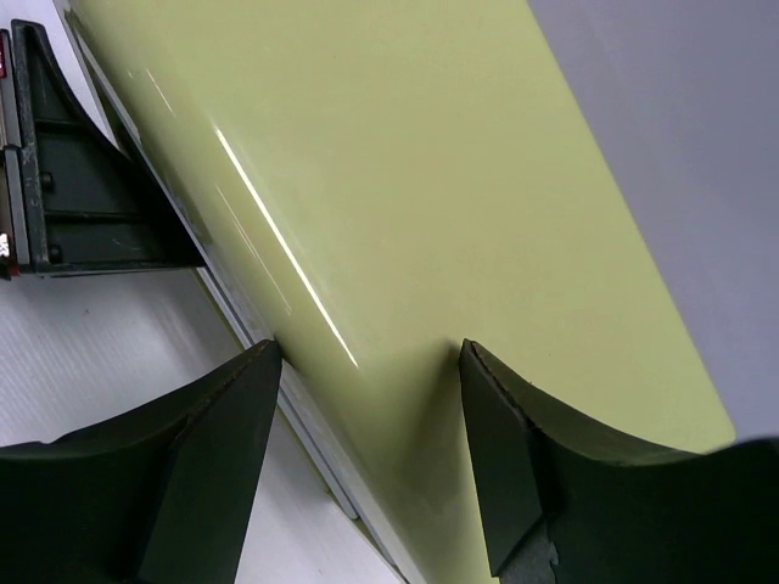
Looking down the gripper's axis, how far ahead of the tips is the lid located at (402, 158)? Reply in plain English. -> To be level with the lid located at (402, 158), the gripper must still advance 4.6cm.
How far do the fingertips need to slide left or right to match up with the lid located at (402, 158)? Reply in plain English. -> The lateral shift required before the jaws line up with the lid located at (402, 158) is 1.0cm to the right.
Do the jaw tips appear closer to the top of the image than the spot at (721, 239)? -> No.
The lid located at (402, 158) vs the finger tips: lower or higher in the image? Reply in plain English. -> In the image, the lid located at (402, 158) appears higher than the finger tips.
